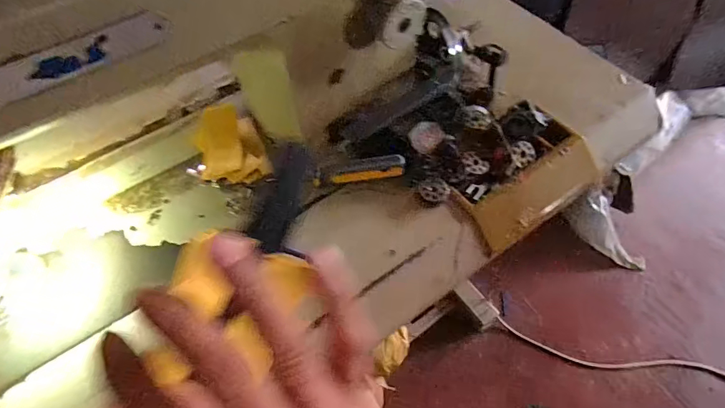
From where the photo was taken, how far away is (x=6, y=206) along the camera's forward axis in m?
0.402

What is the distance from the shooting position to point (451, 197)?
38.0 centimetres

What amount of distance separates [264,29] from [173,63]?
0.210 feet

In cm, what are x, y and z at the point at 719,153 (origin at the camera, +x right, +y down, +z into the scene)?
(113.9, -16.2, 136.3)

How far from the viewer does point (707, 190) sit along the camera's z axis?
128.9 cm

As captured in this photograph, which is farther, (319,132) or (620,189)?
(620,189)

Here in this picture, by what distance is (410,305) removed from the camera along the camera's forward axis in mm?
356

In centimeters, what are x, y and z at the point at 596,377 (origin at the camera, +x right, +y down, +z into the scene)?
(56.4, 42.0, 103.2)

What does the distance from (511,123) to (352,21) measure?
0.188m

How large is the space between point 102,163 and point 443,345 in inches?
32.92

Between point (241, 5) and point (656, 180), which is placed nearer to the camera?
point (241, 5)

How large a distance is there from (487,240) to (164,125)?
34.7 centimetres

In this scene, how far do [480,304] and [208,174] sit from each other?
0.829m

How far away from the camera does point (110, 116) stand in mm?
462

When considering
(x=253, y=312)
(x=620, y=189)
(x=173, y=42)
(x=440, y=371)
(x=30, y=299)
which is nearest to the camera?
(x=253, y=312)

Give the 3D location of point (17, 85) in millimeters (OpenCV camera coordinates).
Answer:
(-181, -62, 224)

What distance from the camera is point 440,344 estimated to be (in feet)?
3.356

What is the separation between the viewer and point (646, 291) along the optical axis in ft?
3.695

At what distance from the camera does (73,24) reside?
22.2 cm

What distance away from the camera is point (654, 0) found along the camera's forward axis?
3.246 feet

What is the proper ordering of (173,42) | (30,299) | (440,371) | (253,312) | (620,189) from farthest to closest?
(620,189), (440,371), (30,299), (173,42), (253,312)

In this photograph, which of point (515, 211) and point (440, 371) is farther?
point (440, 371)

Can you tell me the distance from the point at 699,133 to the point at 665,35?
0.560 metres
